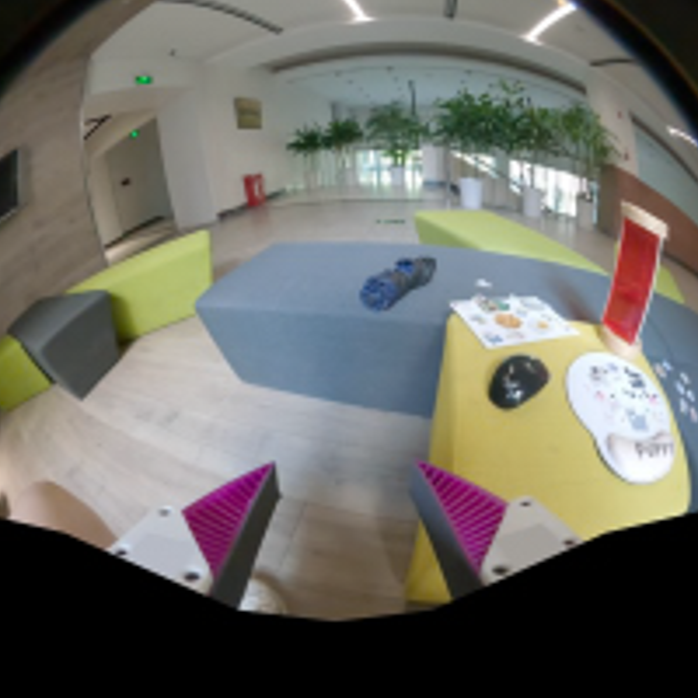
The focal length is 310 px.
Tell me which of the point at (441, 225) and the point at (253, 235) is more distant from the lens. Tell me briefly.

The point at (253, 235) is the more distant one.

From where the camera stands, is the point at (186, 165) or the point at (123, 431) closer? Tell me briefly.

The nearer one is the point at (123, 431).

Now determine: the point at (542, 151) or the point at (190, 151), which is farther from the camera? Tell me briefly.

The point at (190, 151) is the farther one.

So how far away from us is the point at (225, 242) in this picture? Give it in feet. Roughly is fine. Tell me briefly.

Approximately 9 feet.

